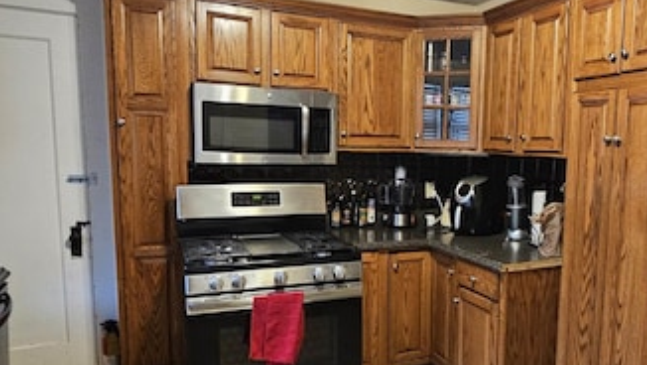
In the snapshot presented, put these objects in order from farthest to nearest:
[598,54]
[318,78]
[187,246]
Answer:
[318,78], [187,246], [598,54]

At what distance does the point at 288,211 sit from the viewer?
9.82ft

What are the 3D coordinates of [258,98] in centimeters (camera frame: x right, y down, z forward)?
(-31, -43, 294)

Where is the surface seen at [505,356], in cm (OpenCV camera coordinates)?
(87, 83, 240)

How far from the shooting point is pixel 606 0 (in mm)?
2177

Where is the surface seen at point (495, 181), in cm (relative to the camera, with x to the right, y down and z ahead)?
(112, -1, 331)

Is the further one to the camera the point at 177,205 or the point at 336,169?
the point at 336,169

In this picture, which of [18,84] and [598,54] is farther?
[18,84]

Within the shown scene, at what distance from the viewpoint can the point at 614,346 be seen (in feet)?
6.86

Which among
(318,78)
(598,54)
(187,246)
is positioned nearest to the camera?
(598,54)

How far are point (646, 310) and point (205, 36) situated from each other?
246 centimetres

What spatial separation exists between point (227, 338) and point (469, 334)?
4.00 ft

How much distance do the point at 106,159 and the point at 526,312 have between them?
7.72 ft

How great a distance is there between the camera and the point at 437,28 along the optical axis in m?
3.26

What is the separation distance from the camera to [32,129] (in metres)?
3.07

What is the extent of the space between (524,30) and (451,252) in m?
1.26

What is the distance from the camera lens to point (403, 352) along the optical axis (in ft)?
9.96

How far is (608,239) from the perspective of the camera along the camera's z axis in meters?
2.13

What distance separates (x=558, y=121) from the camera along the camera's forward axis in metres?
2.56

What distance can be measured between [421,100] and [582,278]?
1508 millimetres

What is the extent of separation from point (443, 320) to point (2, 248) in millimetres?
2363

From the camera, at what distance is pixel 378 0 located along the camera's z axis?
144 inches

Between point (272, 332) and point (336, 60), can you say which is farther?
point (336, 60)
